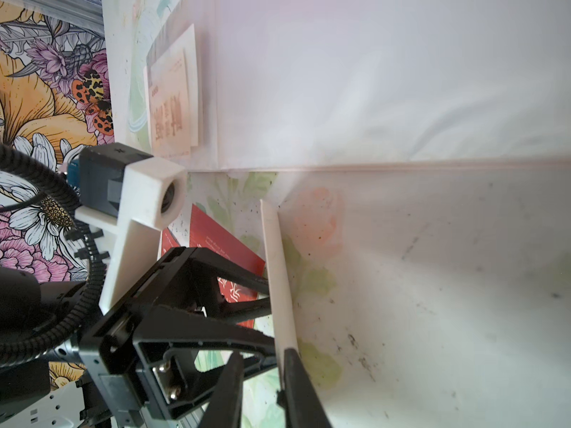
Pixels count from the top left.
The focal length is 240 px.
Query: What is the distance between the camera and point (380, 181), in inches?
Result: It's about 5.0 in away.
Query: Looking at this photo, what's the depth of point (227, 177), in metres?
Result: Close to 0.230 m.
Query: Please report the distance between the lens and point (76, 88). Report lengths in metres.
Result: It's 0.592 m away.
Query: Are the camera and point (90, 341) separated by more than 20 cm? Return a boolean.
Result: False
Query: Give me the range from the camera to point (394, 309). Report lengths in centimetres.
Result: That's 13.0 cm.
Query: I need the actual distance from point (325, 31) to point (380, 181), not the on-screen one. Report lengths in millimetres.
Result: Somewhere around 80 mm.
